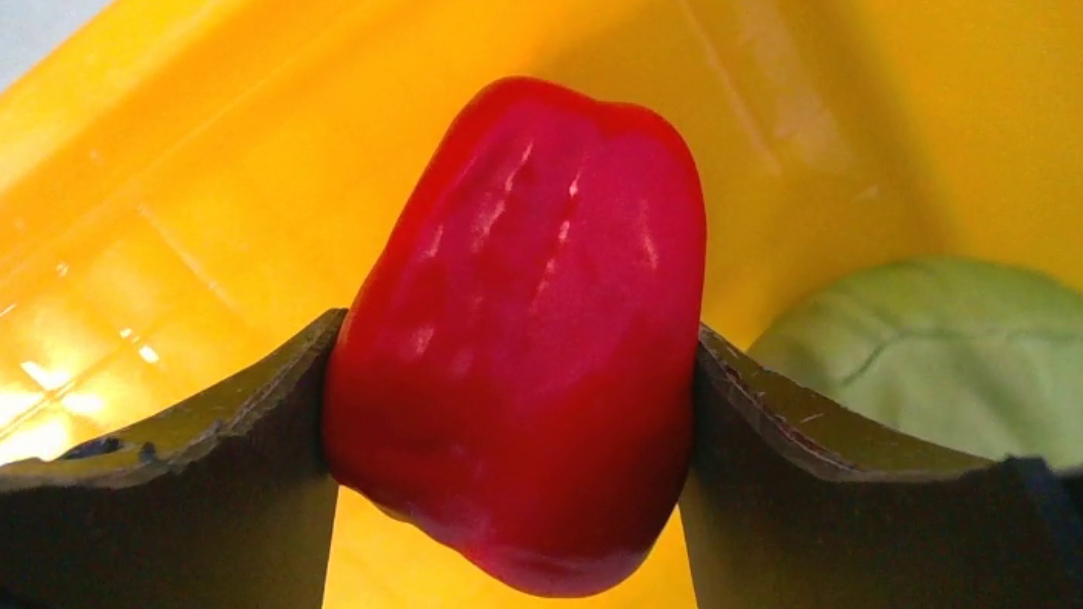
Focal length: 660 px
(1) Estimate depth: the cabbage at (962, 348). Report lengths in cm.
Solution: That's 12.1 cm.
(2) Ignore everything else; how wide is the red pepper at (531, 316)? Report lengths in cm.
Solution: I'd say 5.8 cm.
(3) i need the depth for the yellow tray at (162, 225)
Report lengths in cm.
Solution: It's roughly 16.4 cm from the lens.
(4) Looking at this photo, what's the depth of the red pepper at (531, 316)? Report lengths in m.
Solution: Around 0.105 m.
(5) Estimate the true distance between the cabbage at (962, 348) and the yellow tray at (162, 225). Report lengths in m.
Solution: 0.177 m
